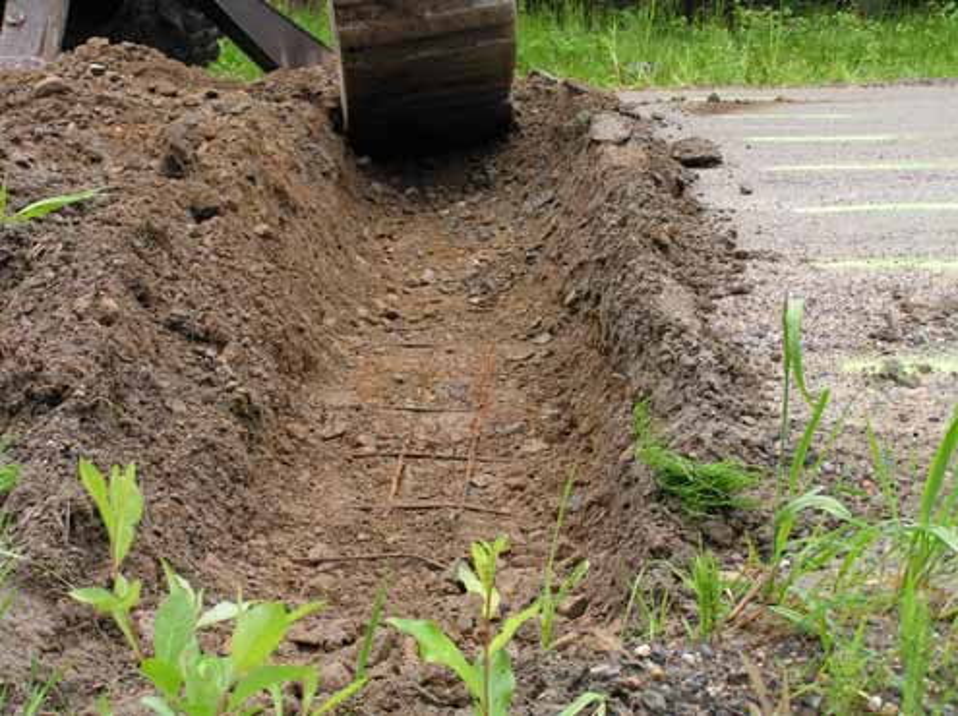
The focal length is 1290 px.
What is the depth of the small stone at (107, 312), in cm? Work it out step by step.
Opposite edges: (108, 296), (108, 325)
Physical span: about 5.8 cm
Span in the image = 325 - 296 = 29 px
Depth = focal length * physical span / span in the image = 1290 * 5.8 / 29 = 258.0 cm
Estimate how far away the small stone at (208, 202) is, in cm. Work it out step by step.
Opposite edges: (203, 185), (203, 222)
Physical span: about 9.5 cm
Span in the image = 222 - 185 = 37 px
Depth = focal length * physical span / span in the image = 1290 * 9.5 / 37 = 331.2 cm
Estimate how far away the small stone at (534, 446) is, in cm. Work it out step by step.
Opposite edges: (521, 447), (549, 446)
Physical span: about 6.2 cm
Span in the image = sqrt((549 - 521)^2 + (447 - 446)^2) = 28 px
Depth = focal length * physical span / span in the image = 1290 * 6.2 / 28 = 285.6 cm
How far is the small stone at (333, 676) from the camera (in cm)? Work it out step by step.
Opposite edges: (318, 676), (352, 676)
Physical span: about 4.6 cm
Span in the image = 352 - 318 = 34 px
Depth = focal length * physical span / span in the image = 1290 * 4.6 / 34 = 174.5 cm
